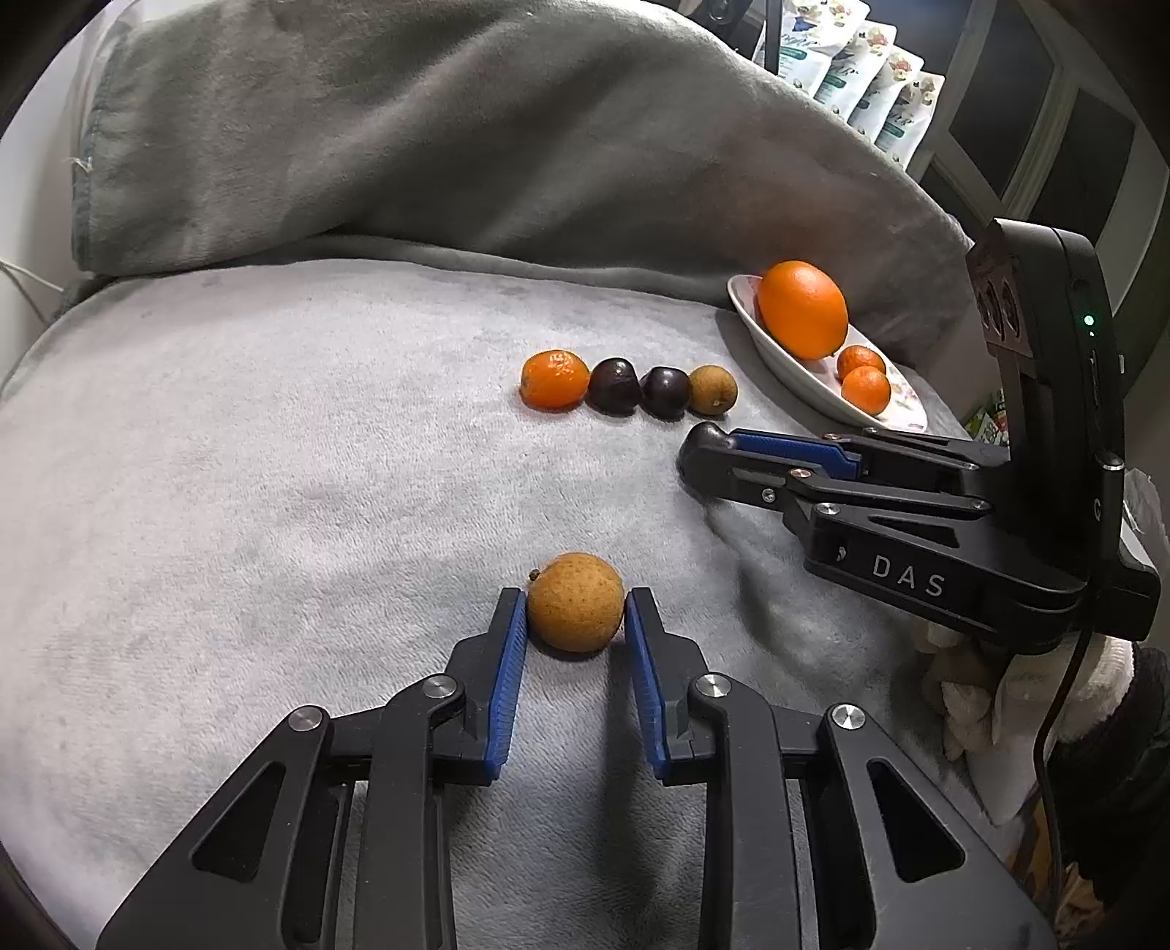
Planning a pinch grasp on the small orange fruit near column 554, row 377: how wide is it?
2.8 centimetres
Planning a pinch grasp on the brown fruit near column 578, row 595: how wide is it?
2.5 centimetres
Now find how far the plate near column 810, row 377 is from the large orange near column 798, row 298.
8.4 centimetres
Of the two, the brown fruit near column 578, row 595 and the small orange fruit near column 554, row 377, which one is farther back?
The small orange fruit
